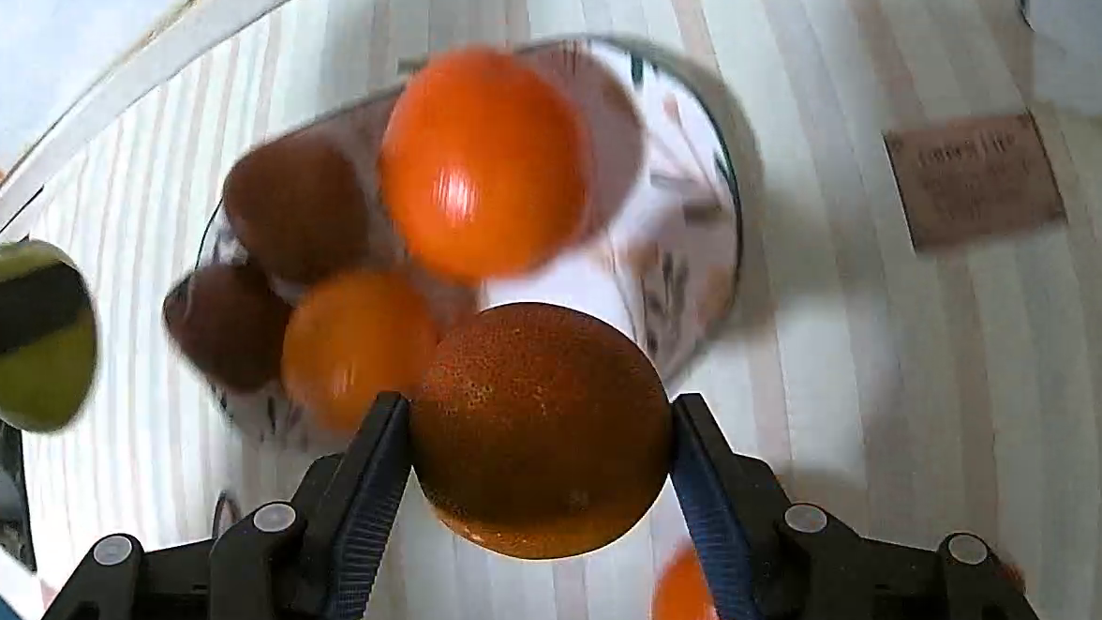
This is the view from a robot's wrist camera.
Question: If the image's left-right axis were kept as is, which side of the brown card located at (971,180) would the orange located at (482,150) be on: left or right?
Answer: left

Question: A person stands opposite the camera, facing it. Is 'reach left from the orange located at (482,150)' the right advice for getting the brown card located at (971,180)?
Answer: yes

